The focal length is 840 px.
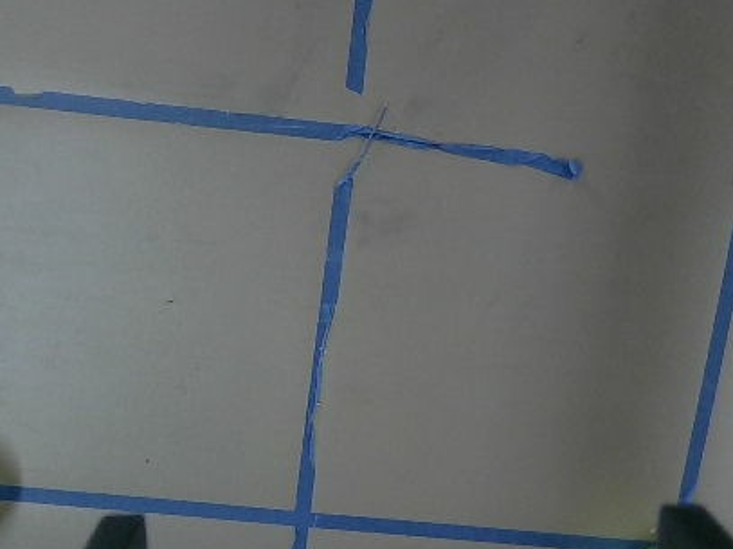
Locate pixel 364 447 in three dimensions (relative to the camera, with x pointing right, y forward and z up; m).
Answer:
(-0.001, 0.520, -0.106)

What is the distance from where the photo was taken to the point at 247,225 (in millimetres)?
482

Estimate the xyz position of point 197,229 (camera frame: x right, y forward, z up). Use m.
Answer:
(-0.098, 0.481, 0.026)

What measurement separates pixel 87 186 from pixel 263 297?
0.120 metres

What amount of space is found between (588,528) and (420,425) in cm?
12.9

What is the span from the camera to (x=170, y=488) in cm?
51.6

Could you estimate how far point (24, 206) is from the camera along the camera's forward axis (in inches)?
18.50

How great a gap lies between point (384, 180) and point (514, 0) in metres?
0.124

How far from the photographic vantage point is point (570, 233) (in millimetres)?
499

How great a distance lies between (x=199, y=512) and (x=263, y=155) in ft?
0.735

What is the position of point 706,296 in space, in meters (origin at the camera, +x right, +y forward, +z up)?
(0.205, 0.514, -0.013)

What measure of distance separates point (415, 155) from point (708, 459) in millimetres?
268

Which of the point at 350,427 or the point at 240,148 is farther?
the point at 350,427

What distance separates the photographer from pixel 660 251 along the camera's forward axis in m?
0.506

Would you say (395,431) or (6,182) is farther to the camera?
(395,431)

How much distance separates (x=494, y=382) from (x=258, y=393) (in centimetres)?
14.3

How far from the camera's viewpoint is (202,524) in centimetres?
52.3

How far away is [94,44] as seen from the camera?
453mm

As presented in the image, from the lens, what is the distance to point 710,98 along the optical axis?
1.597ft

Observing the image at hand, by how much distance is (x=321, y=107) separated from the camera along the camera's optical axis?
47.1 cm

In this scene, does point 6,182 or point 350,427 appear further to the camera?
point 350,427
